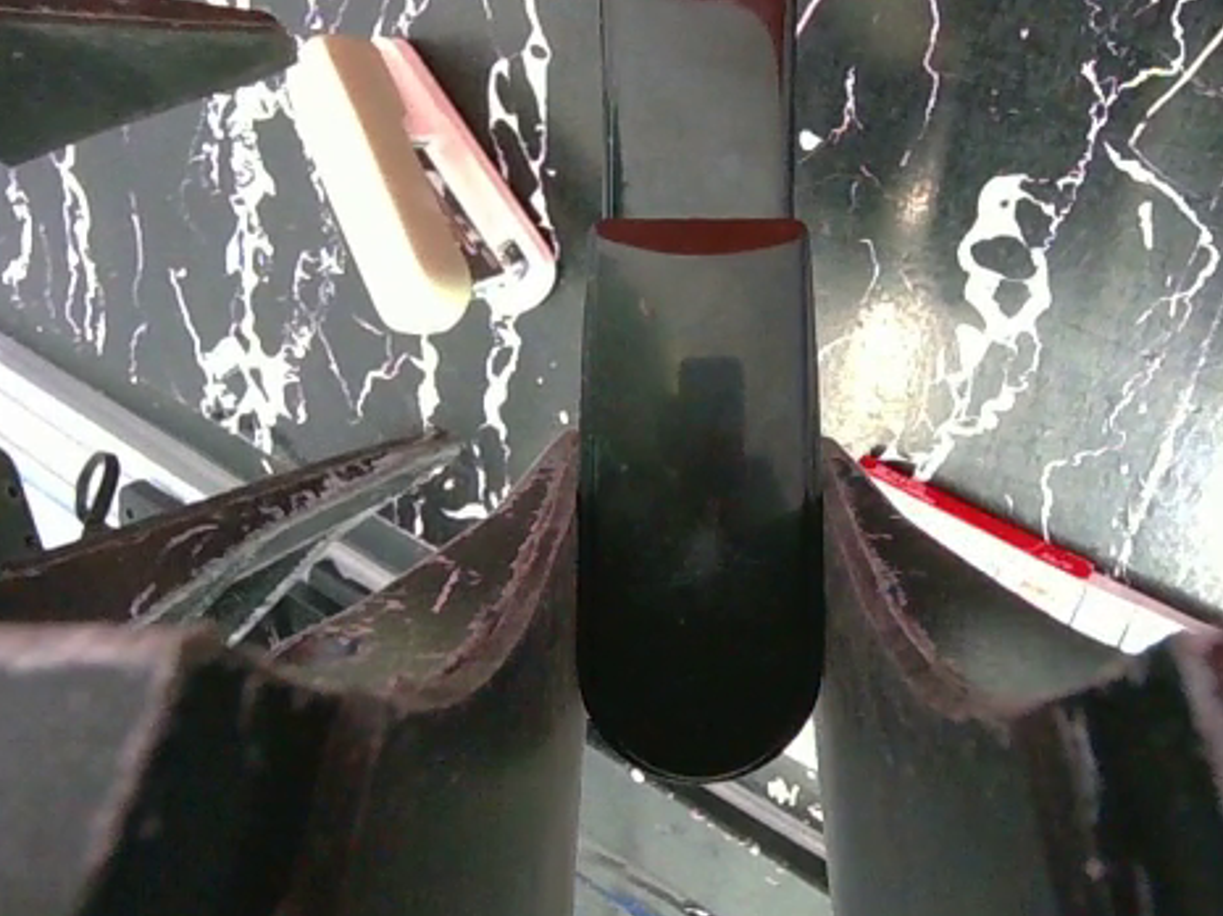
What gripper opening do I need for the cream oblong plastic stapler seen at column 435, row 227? 5.1 centimetres
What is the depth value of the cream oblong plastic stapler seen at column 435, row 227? 30.8 centimetres
